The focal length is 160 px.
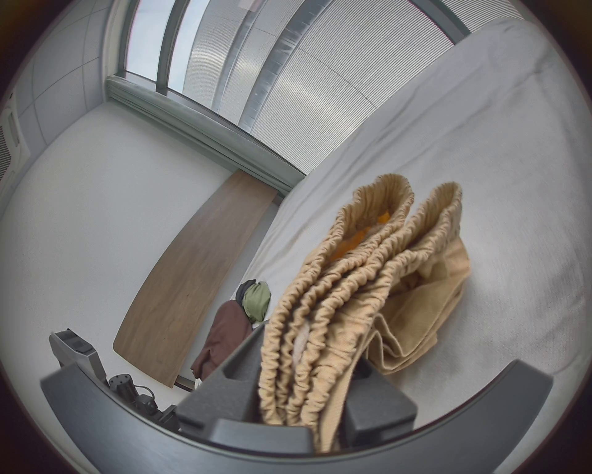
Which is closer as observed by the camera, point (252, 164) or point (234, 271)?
point (234, 271)

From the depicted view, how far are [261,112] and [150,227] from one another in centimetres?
107.1

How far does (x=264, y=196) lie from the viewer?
4.045 ft

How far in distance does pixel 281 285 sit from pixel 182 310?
69.3cm

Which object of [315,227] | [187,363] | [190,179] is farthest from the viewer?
[190,179]

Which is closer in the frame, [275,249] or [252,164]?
[275,249]

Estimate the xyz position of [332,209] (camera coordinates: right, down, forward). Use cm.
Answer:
(9.1, -6.8, 38.7)

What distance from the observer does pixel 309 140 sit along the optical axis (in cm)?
99.5

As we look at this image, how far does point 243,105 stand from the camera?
92.1cm

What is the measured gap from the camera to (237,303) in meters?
0.476

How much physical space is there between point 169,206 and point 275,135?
0.903 m

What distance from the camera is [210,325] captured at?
2.423ft

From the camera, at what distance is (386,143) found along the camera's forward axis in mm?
330

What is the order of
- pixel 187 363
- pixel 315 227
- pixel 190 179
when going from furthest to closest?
pixel 190 179, pixel 187 363, pixel 315 227

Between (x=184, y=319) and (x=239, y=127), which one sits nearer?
(x=184, y=319)

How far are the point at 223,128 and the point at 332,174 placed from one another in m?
0.963

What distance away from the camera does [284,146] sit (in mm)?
1091

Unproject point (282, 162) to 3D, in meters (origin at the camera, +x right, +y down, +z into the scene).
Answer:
(-0.095, -0.555, 1.115)

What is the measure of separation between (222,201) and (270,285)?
2.759 feet

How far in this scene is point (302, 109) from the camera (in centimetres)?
84.5

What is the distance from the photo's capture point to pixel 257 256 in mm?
852

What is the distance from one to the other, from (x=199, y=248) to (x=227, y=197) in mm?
421

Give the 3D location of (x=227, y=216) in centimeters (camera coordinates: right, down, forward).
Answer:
(-46.1, -14.2, 103.5)
